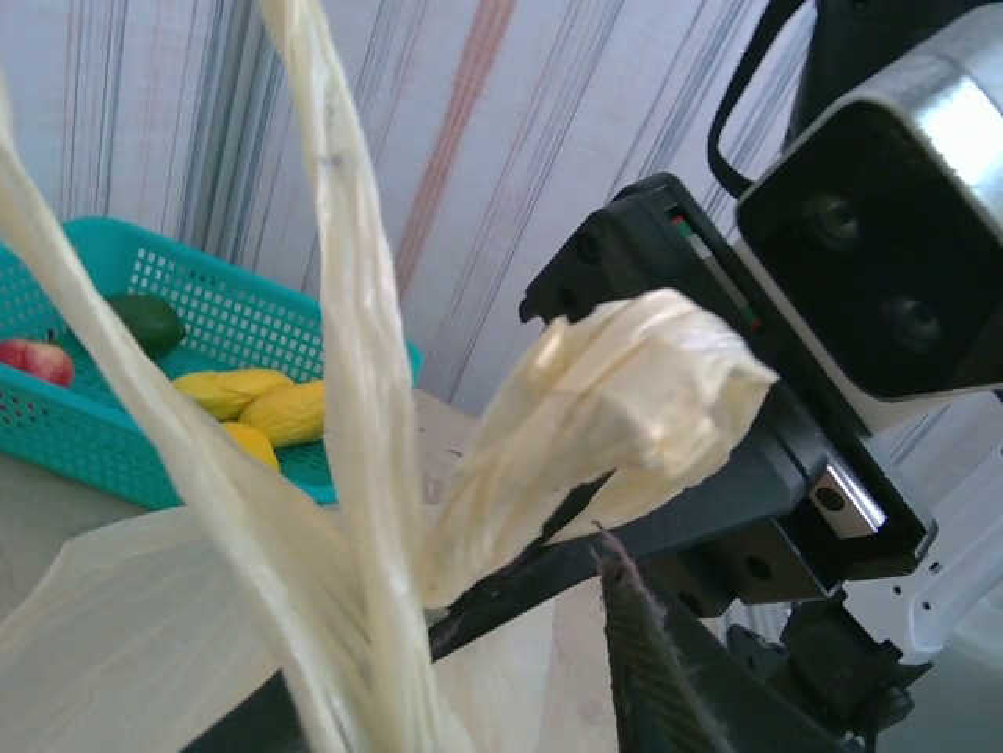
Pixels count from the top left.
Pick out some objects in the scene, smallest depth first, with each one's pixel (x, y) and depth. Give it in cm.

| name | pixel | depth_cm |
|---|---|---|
| red apple | [50, 363] | 47.9 |
| yellow squash | [249, 438] | 48.3 |
| yellow squash | [224, 396] | 53.9 |
| yellow squash | [287, 416] | 54.2 |
| green avocado | [152, 320] | 56.5 |
| teal plastic basket | [234, 317] | 61.5 |

